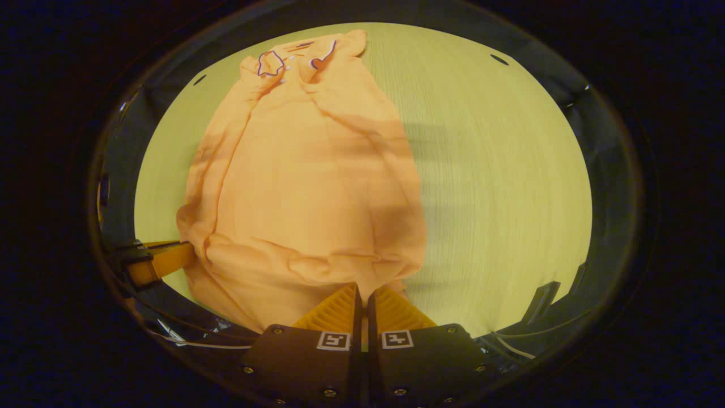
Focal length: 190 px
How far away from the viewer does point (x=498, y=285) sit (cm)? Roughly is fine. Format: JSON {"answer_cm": 14}
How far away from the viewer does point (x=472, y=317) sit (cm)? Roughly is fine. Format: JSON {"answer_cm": 14}
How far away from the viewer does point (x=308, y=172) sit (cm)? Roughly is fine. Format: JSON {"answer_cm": 15}
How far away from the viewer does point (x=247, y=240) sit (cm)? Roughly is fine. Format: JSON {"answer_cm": 15}
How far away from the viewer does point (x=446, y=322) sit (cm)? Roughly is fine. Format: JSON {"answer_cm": 14}
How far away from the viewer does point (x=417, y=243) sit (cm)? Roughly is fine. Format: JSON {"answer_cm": 14}
